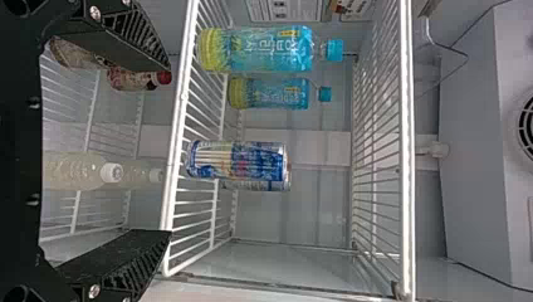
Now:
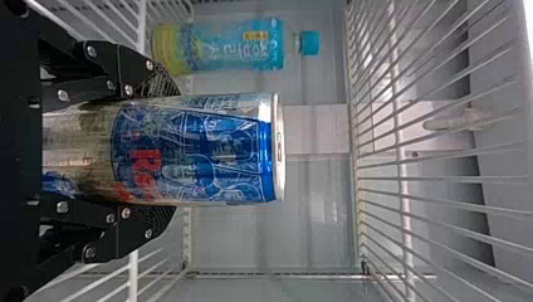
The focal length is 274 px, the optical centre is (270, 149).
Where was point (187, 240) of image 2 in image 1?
[233, 218]
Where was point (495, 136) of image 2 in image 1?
[450, 162]
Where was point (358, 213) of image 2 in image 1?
[353, 208]
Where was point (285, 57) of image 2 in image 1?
[309, 102]
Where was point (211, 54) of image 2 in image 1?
[264, 98]
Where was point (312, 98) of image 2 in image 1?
[326, 126]
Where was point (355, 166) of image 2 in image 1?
[352, 176]
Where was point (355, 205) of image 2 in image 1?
[351, 202]
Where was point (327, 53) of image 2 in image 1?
[339, 98]
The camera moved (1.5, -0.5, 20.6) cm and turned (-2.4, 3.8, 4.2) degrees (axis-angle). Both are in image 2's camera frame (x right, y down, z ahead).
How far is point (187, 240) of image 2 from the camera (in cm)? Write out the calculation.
Match in image 1: (233, 218)
Lens distortion: small
With the camera's turn undone = (233, 218) rotated by (2.4, -3.8, -4.2) degrees = (220, 210)
Disparity in x = 220 - 187 = 33 px
Pixels from centre = 220 - 270 = -50 px
Depth = (focal length × move right - pixels from centre × move ahead) / disparity = (274 × 1.5 - (-50) × 20.6) / 33 = (411 - (-1030)) / 33 = 1441 / 33 = 43.7 cm
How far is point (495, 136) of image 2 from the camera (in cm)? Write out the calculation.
Match in image 1: (450, 162)
Lens distortion: small
With the camera's turn undone = (450, 162) rotated by (2.4, -3.8, -4.2) degrees = (425, 138)
Disparity in x = 425 - 495 = -70 px
Pixels from centre = 425 - 270 = 155 px
Depth = (focal length × move right - pixels from centre × move ahead) / disparity = (274 × 1.5 - 155 × 20.6) / (-70) = (411 - 3193) / (-70) = -2782 / (-70) = 39.7 cm
